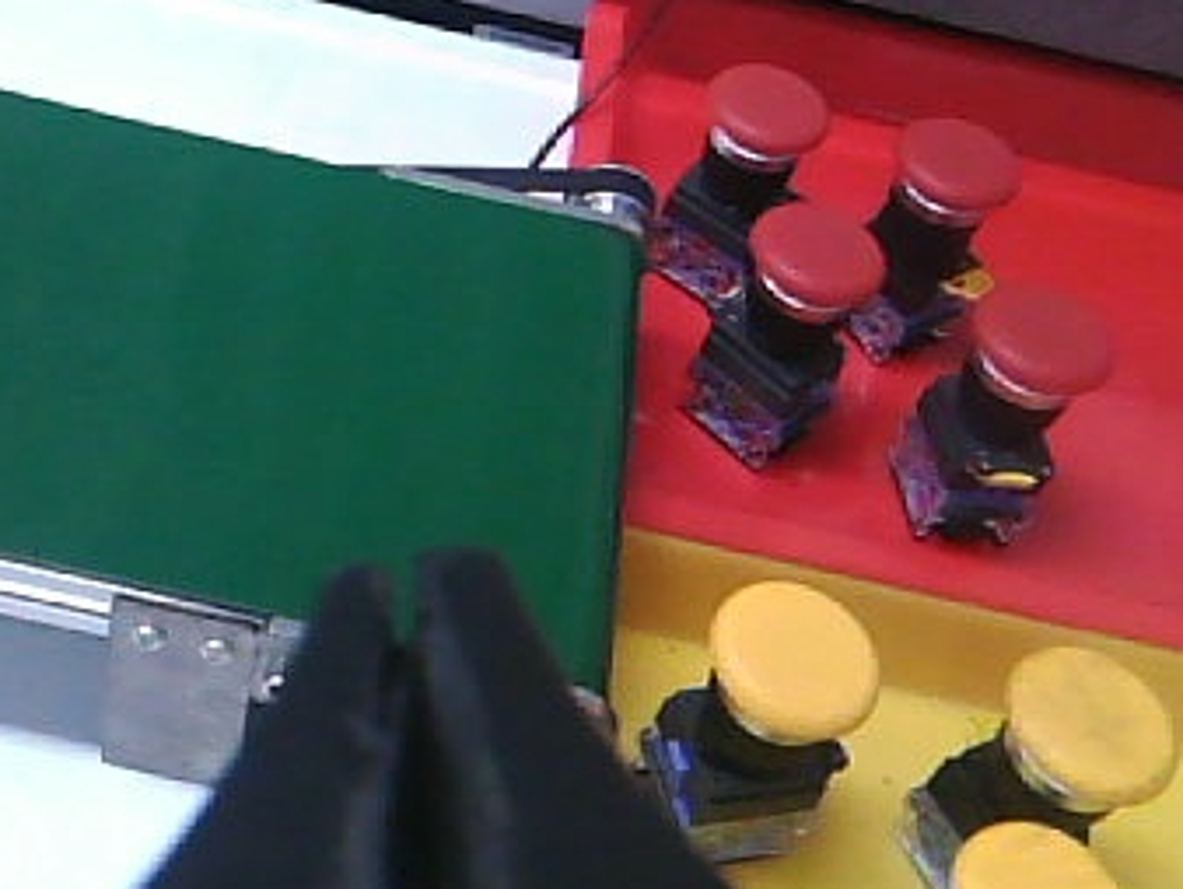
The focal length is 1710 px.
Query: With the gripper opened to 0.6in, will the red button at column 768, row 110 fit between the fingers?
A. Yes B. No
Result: B
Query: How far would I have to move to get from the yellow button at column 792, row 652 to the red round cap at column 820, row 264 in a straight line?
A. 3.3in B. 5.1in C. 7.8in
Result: B
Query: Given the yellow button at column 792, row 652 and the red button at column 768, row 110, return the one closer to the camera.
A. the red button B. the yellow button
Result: B
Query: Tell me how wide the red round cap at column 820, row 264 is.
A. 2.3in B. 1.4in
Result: B
